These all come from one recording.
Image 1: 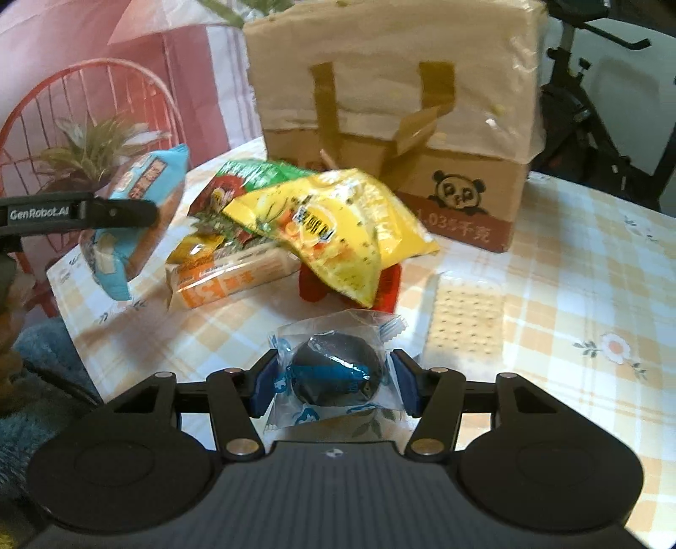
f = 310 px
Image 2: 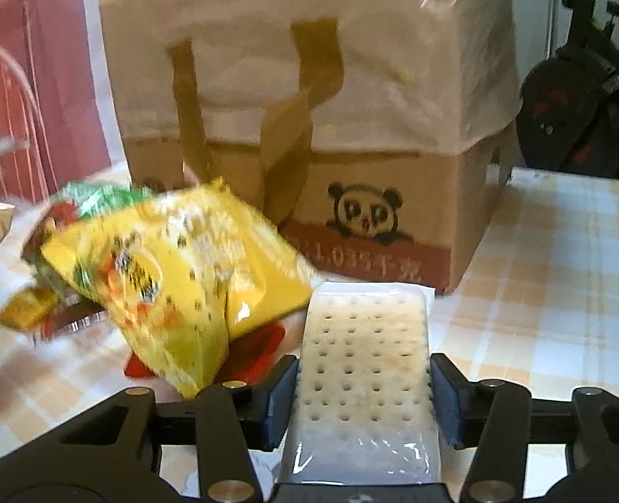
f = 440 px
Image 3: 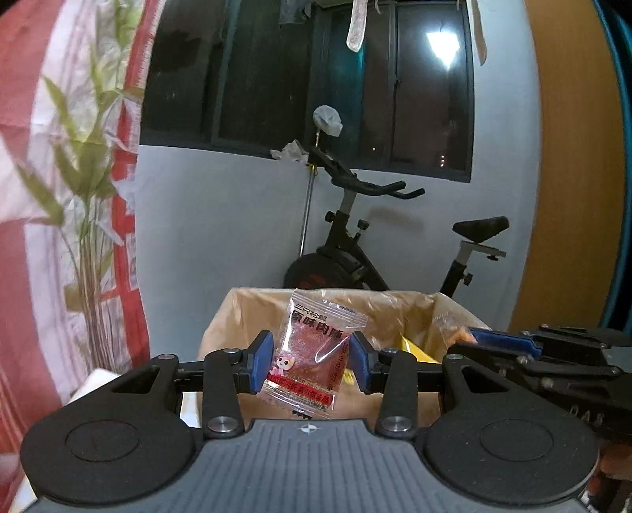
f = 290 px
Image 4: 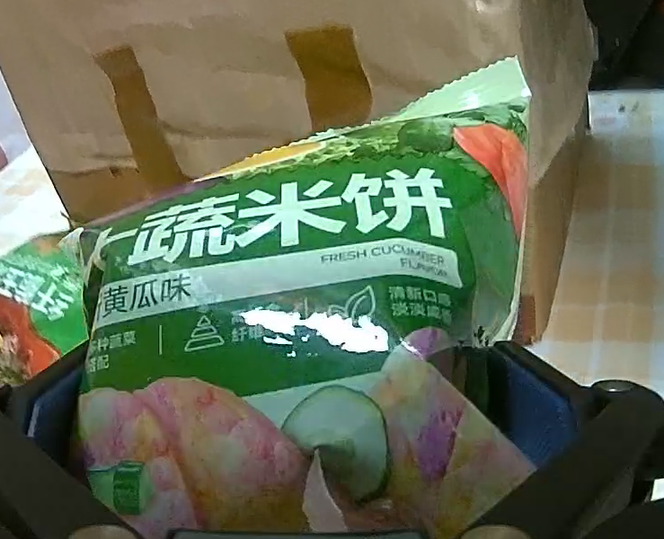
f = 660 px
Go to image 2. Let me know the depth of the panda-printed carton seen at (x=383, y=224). approx. 9.8 in
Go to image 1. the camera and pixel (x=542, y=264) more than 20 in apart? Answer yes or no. no
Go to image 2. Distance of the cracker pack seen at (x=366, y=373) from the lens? approx. 5.0 in
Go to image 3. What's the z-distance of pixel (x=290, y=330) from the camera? approx. 6.1 in
